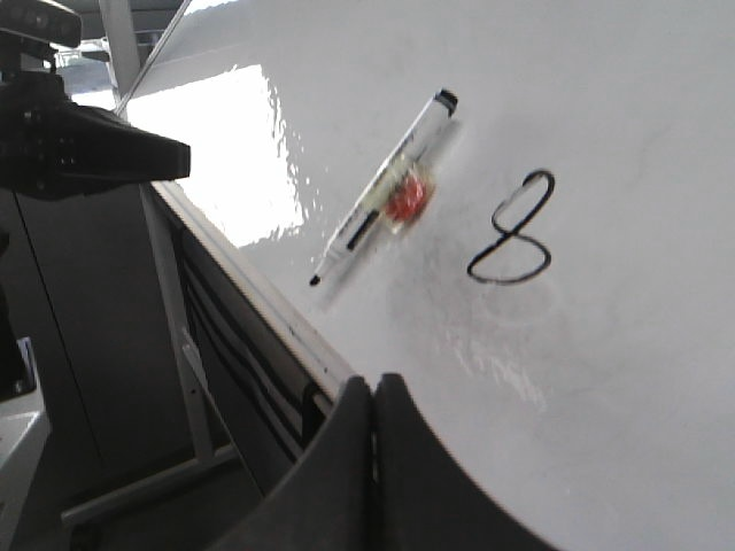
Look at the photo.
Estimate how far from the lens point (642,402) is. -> 8.5in
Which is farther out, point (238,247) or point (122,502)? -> Point (122,502)
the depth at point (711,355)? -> 8.2in
